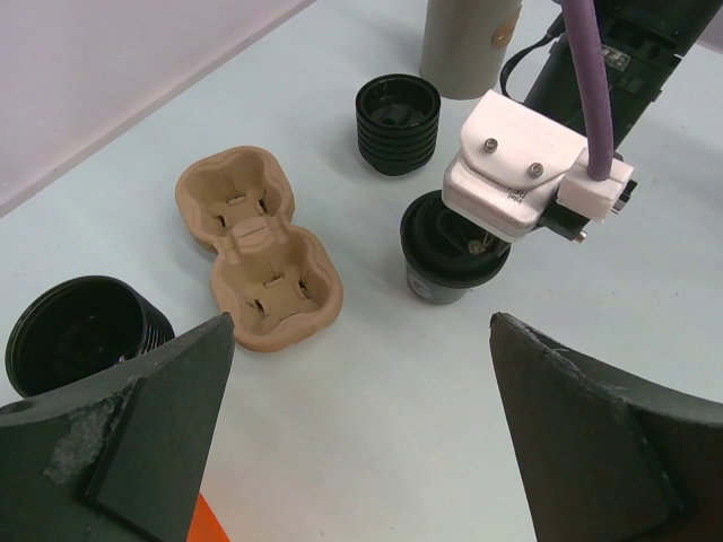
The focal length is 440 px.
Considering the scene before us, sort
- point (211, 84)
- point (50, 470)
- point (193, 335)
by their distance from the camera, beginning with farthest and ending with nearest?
point (211, 84) → point (193, 335) → point (50, 470)

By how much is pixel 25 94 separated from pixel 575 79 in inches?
21.07

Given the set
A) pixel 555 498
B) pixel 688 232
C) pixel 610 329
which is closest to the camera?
pixel 555 498

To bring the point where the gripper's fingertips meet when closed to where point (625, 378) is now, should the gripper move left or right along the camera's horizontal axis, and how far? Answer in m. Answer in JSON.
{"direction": "right", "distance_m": 0.056}

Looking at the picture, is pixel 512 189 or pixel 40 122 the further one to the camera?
pixel 40 122

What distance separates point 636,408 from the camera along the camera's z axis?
2.86 inches

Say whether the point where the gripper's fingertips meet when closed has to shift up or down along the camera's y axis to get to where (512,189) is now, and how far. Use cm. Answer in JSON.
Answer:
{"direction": "up", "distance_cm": 5.5}

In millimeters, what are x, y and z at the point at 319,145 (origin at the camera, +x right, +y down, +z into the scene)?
(-56, -157, 534)

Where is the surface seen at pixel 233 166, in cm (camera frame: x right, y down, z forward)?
(-13.5, -11.0, 44.9)

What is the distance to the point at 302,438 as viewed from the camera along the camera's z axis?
0.385 metres

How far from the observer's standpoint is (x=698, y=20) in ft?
0.647

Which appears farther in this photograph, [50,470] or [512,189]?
[512,189]

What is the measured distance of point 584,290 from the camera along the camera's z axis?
447 mm

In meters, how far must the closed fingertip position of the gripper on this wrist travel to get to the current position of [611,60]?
0.181

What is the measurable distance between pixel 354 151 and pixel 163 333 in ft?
1.032

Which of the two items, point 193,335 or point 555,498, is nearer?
point 555,498

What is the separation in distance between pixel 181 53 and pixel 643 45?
21.97 inches

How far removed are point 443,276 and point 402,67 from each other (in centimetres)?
37.2

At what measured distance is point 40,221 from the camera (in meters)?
0.488

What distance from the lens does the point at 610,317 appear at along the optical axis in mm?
433

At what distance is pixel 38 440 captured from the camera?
0.203 ft

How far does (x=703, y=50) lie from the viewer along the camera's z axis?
0.610 meters

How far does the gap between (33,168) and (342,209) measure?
1.217 feet

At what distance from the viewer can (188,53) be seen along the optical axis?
586mm

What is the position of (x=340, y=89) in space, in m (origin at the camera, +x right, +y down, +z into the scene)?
(-0.033, -0.242, 0.576)

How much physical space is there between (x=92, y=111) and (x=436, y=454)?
0.550 metres

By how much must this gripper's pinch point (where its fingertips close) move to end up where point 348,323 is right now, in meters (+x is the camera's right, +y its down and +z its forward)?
(-0.015, 0.030, 0.283)
